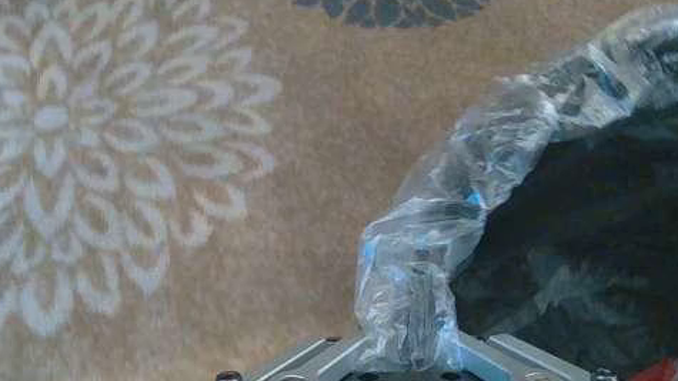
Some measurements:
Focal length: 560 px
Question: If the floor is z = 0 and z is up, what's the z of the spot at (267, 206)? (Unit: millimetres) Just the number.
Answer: 0

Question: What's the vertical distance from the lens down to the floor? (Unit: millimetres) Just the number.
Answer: 479

